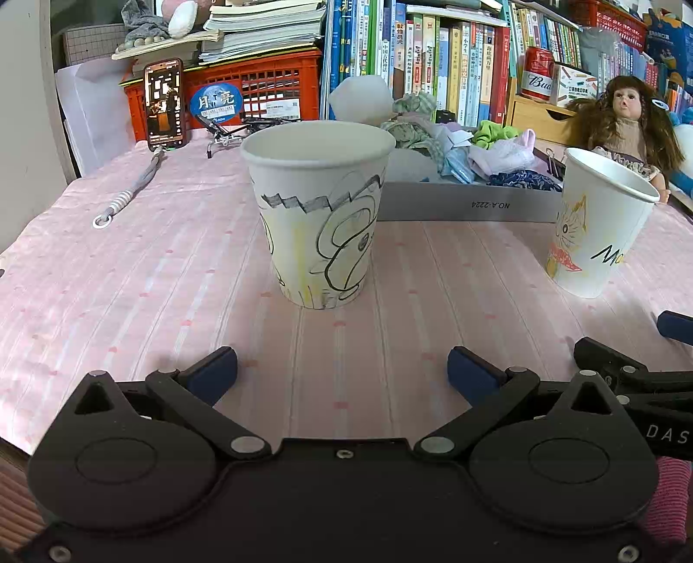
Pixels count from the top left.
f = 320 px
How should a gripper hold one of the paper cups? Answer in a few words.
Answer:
Gently, so it isn't crushed
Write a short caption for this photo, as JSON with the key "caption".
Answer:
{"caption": "Two paper cups on a pink cloth in front of a gripper, with books and a doll behind"}
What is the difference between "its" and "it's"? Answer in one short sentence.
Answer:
"Its" shows possession, while "it's" is short for "it is" or "it has".
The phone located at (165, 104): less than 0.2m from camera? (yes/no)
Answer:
no
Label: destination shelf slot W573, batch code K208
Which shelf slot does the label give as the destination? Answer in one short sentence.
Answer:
The label gives shelf slot W573 as the destination.
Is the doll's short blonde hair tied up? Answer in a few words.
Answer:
No, its hair is long and brown
